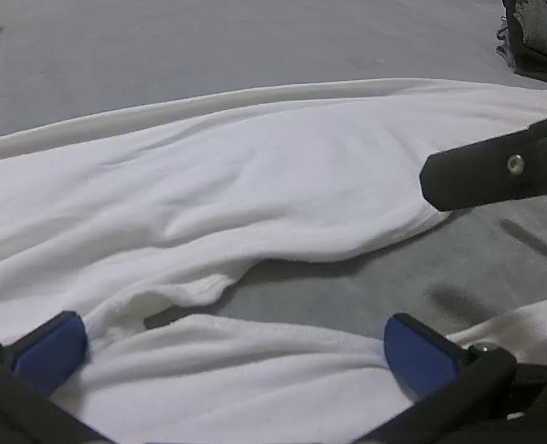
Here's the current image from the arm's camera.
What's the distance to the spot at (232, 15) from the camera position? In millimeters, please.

493

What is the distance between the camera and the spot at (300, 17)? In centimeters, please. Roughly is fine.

49

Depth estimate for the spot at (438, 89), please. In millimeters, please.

329

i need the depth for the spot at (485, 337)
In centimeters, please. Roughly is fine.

15

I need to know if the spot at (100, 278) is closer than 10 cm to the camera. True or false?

False

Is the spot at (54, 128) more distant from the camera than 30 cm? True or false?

False

